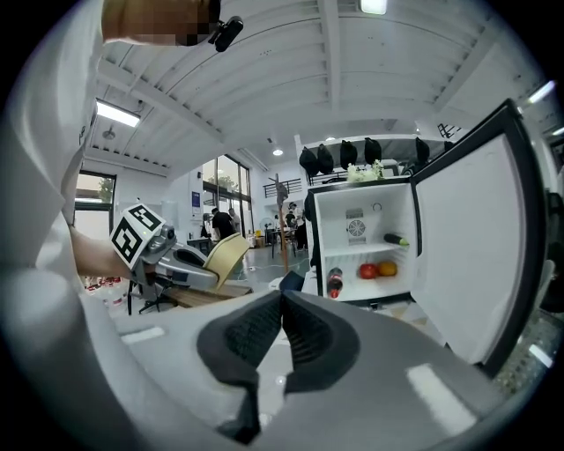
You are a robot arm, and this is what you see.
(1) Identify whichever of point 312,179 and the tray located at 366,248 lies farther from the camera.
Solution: Point 312,179
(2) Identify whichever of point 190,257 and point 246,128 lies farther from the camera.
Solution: Point 246,128
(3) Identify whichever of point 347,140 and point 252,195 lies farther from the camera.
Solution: Point 252,195
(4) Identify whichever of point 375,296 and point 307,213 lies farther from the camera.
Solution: Point 307,213
